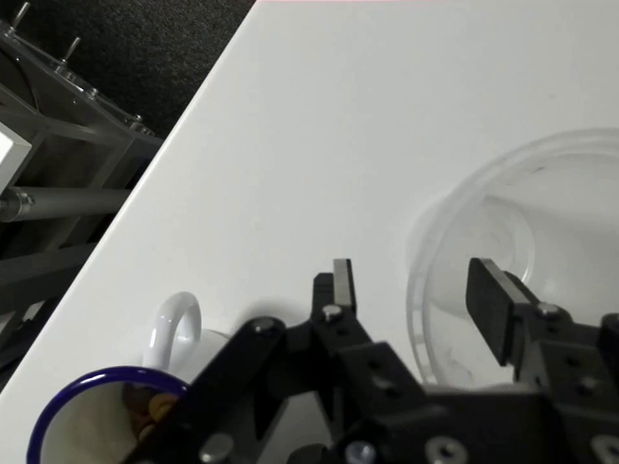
Tell me the distance from the camera to the spot at (x=78, y=352). Roughly is fine.
~28 cm.
How far does the spot at (x=135, y=69) lie from the point of view of this shot? Roughly is fine.
~119 cm.
Quick one: the spot at (x=367, y=20) nearer the lens than the spot at (x=34, y=267)? Reply YES or NO.
YES.
